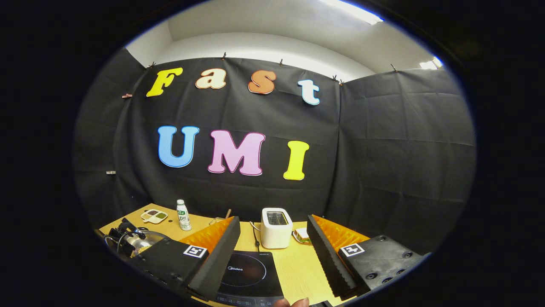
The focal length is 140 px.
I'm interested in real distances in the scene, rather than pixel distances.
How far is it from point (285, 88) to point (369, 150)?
89.5 cm

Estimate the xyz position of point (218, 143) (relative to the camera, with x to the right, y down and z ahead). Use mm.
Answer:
(-377, -105, 886)

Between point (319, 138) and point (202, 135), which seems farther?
point (319, 138)

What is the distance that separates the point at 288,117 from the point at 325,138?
0.362 metres

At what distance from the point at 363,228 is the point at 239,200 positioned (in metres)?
0.923

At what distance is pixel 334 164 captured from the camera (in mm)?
1075

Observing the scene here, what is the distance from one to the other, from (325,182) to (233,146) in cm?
77.8

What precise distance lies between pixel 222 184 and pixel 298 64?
61.92 inches

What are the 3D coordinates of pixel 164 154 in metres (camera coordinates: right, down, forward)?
(-0.787, -0.020, 0.764)

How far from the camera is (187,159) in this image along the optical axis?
83.2 cm

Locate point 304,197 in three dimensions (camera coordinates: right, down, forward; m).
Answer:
(0.237, 0.355, 0.996)

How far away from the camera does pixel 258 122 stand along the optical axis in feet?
3.159

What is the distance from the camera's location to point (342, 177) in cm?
99.6

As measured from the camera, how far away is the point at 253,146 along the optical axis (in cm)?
93.6

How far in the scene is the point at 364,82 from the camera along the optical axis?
0.935 m

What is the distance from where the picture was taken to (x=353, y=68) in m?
1.415

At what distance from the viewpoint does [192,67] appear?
2.603 feet

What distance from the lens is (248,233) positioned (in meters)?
0.629

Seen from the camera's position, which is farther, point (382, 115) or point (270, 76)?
point (270, 76)

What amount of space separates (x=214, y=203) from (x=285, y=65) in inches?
60.38
